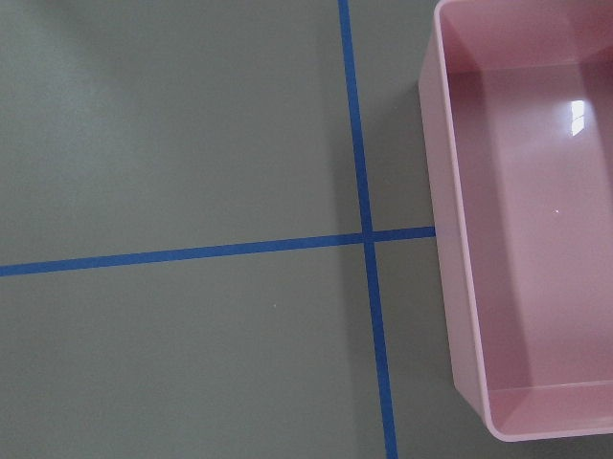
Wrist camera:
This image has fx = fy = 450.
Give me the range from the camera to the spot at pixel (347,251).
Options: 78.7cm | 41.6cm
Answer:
41.6cm
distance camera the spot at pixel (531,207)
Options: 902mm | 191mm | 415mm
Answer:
415mm
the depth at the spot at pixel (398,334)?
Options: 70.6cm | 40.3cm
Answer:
40.3cm
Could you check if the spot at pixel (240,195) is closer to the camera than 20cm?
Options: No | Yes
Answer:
No
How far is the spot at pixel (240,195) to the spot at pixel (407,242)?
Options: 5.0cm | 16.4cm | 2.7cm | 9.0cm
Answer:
16.4cm
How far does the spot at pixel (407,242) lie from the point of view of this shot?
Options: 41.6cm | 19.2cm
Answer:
41.6cm
